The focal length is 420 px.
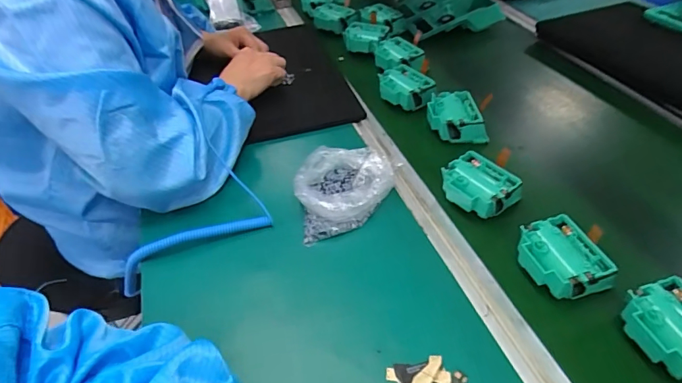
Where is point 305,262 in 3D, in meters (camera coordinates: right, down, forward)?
(-0.038, 0.076, 0.454)

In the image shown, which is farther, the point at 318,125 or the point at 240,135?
the point at 318,125

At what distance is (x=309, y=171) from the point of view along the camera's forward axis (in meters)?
0.518

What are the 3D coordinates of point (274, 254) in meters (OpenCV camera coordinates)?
(-0.072, 0.069, 0.460)

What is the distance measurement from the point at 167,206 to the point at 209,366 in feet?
0.822

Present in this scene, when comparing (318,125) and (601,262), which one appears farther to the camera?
(318,125)

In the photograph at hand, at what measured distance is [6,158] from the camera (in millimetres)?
518

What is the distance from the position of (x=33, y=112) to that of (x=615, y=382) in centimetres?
59.6

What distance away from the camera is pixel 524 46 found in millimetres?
837

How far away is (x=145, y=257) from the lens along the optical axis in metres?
0.448

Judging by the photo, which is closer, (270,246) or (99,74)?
(99,74)

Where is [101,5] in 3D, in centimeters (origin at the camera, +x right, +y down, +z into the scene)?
(-23.2, -18.0, 40.9)

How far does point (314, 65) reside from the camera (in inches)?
30.19

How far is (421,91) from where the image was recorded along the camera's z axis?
643mm

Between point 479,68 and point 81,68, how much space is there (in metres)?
0.689

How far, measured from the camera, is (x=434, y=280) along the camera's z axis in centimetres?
42.5

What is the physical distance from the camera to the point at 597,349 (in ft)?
1.267

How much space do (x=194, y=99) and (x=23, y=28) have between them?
0.174m

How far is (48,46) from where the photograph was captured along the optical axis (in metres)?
0.392

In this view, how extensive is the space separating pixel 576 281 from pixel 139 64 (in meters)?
0.484

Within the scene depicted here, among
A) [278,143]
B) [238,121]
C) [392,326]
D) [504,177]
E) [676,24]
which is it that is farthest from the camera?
[676,24]

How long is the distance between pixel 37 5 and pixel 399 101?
1.469 ft

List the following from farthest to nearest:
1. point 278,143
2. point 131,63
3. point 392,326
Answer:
point 278,143 > point 131,63 > point 392,326
